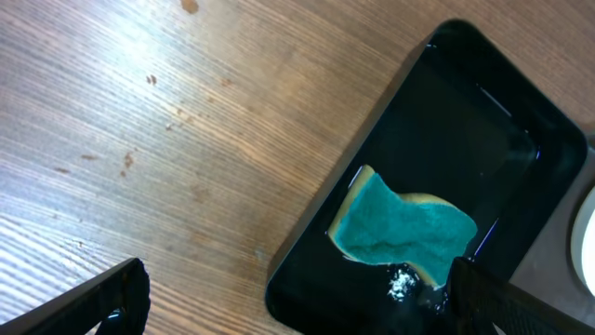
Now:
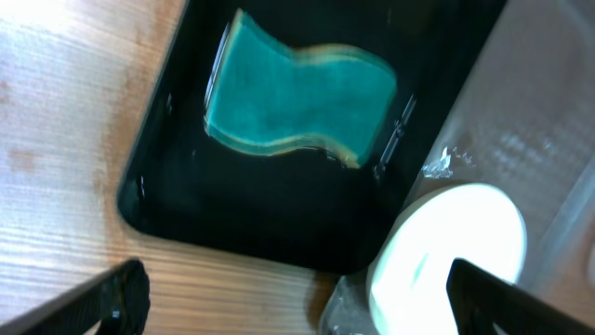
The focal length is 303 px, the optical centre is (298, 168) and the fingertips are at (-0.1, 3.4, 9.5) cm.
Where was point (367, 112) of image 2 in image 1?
[450, 251]
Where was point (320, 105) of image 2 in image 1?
[416, 239]
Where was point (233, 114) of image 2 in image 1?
[354, 238]
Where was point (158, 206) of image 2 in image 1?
[279, 295]
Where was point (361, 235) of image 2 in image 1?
out of view
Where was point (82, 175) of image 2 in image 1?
[230, 260]
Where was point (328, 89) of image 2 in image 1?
[424, 229]
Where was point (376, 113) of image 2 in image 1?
[456, 253]
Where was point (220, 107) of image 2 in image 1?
[346, 231]
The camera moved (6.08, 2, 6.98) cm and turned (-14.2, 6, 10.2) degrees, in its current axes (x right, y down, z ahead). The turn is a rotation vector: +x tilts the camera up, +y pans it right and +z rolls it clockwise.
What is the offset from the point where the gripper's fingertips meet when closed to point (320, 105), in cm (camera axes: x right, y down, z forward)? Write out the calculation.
Match in image 1: (416, 239)
Lens distortion: small
With the camera's turn undone = (416, 239) rotated by (14.2, -6, -10.2) degrees = (383, 144)
Parallax in x = 383 - 320 = 63 px
Pixels from centre = 383 - 298 = 85 px
Depth = (focal length * move right - pixels from centre * move ahead) / parallax = (303 * 6.08 - 85 * 6.98) / 63 = (1842.24 - 593.3) / 63 = 1248.94 / 63 = 19.8 cm
Right of the camera = (x - centre x) * depth / focal length = (320 - 298) * 19.8 / 303 = 1.4 cm
Down from the camera = (y - centre y) * depth / focal length = (105 - 168) * 19.8 / 303 = -4.1 cm
Offset = (right, down, depth) - fingertips = (1.4, -4.1, 19.8) - (-0.1, 3.4, 9.5) = (1.5, -7.5, 10.3) cm
Would closing now pinch that exact spot? no
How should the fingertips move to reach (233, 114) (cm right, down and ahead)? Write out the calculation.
Match in image 1: (354, 238)
Lens distortion: small
With the camera's turn undone = (354, 238) rotated by (14.2, -6, -10.2) degrees = (325, 154)
Parallax in x = 325 - 233 = 92 px
Pixels from centre = 325 - 298 = 27 px
Depth = (focal length * move right - pixels from centre * move ahead) / parallax = (303 * 6.08 - 27 * 6.98) / 92 = (1842.24 - 188.46) / 92 = 1653.78 / 92 = 18.0 cm
Right of the camera = (x - centre x) * depth / focal length = (233 - 298) * 18.0 / 303 = -3.9 cm
Down from the camera = (y - centre y) * depth / focal length = (114 - 168) * 18.0 / 303 = -3.2 cm
Offset = (right, down, depth) - fingertips = (-3.9, -3.2, 18.0) - (-0.1, 3.4, 9.5) = (-3.8, -6.6, 8.5) cm
Would closing now pinch that exact spot? no
